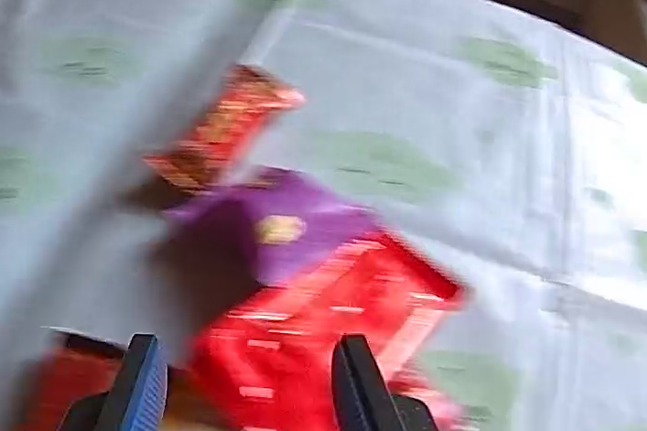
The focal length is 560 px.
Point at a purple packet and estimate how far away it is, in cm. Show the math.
Pixel: (283, 222)
Edge pixels: (250, 179), (303, 271)
Span in the image = √((303 - 250)² + (271 - 179)²) = 106 px
Real span ≈ 4.4 cm
Depth = focal length · real span / span in the image = 560 · 4.4 / 106 = 23.2 cm
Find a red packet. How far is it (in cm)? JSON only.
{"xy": [211, 148], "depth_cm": 25.8}
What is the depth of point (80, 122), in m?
0.290
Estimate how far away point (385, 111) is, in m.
0.296
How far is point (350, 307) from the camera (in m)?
0.205
